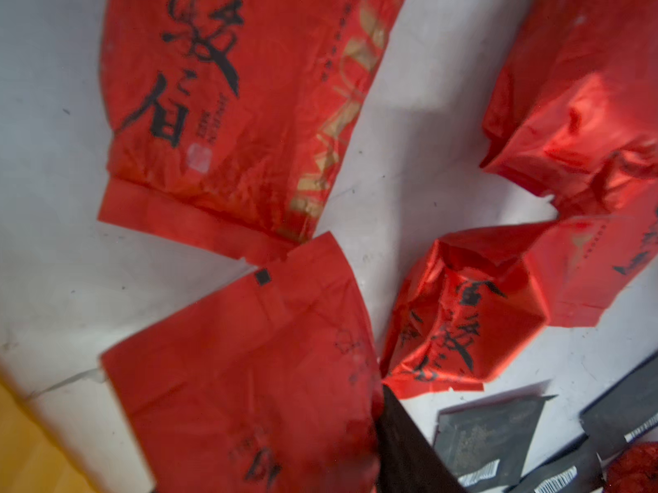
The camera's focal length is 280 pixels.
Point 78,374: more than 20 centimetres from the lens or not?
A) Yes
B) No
B) No
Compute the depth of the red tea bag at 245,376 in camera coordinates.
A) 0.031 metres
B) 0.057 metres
B) 0.057 metres
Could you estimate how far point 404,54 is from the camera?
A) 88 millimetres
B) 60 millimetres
A) 88 millimetres
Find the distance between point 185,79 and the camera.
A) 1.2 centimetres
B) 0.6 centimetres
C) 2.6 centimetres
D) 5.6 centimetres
D) 5.6 centimetres
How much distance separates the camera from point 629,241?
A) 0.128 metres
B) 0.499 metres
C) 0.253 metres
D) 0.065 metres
A) 0.128 metres
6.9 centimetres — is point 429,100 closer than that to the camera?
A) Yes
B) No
B) No
